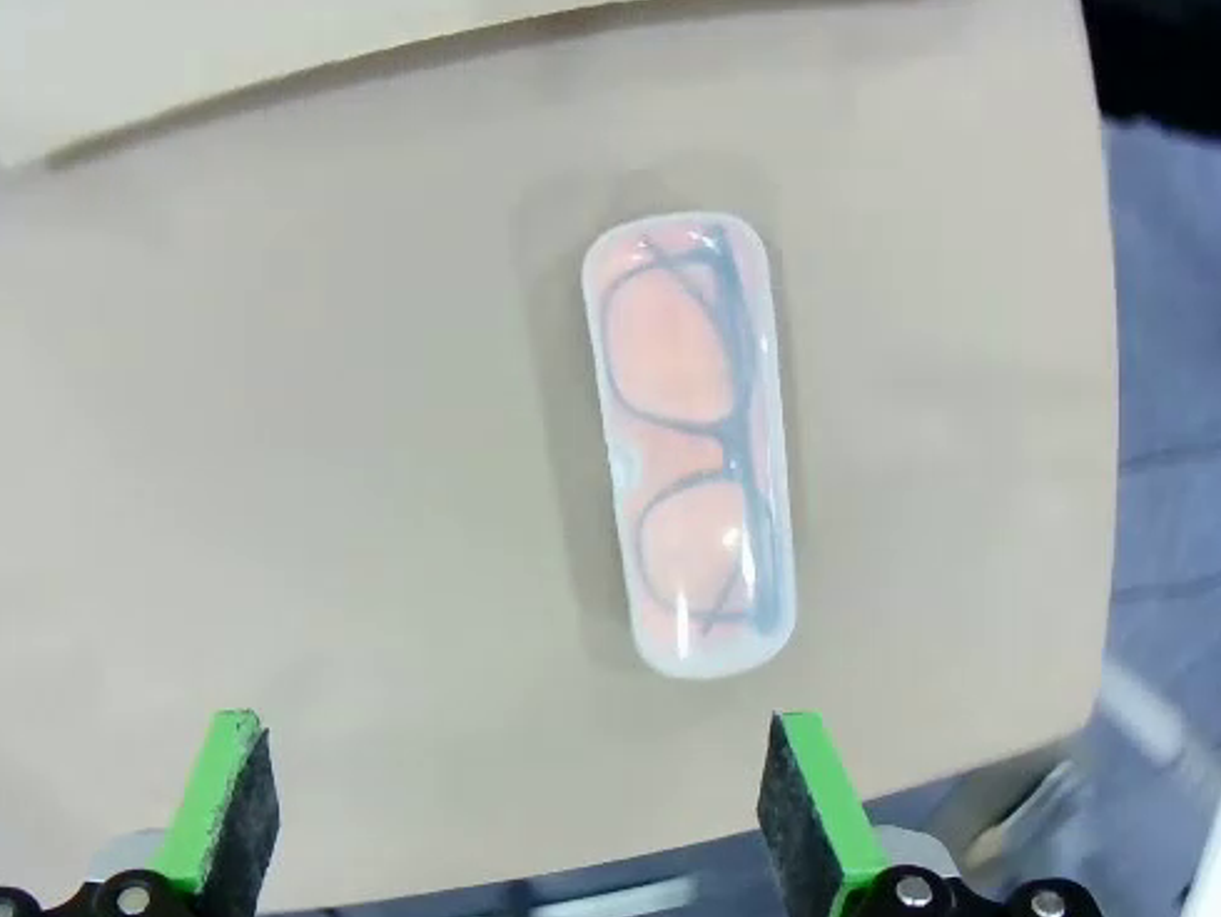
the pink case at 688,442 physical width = 65 mm
